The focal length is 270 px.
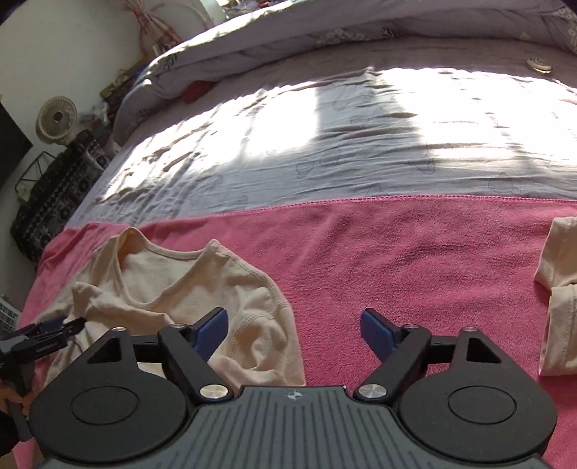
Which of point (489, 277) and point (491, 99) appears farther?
point (491, 99)

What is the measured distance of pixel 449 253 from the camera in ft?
0.59

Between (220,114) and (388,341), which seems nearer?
(388,341)

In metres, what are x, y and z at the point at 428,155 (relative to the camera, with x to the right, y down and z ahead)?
(0.138, -0.096, 0.242)

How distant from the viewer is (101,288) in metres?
0.30

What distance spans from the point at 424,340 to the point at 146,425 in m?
0.09

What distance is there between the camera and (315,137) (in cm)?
32.4

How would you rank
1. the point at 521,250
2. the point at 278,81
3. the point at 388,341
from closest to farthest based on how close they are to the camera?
the point at 388,341 < the point at 521,250 < the point at 278,81

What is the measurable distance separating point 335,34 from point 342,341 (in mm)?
681

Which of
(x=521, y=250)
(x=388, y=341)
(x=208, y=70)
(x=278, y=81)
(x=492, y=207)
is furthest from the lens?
(x=208, y=70)

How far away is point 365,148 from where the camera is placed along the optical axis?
0.913ft

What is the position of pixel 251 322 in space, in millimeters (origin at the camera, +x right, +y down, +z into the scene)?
(-31, 53, 188)

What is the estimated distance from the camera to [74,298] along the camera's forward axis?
300mm

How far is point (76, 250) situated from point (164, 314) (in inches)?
15.77

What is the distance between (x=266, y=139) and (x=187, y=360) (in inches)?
13.80

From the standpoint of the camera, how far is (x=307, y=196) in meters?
0.27

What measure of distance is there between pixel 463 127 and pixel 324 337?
27.5 cm

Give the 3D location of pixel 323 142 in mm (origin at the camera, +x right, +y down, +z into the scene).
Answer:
(35, -131, 312)

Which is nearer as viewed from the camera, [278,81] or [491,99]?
[491,99]

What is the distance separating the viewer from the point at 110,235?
38.5 cm

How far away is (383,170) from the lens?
25.2cm

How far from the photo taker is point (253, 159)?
13.61 inches

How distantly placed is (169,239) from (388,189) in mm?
253
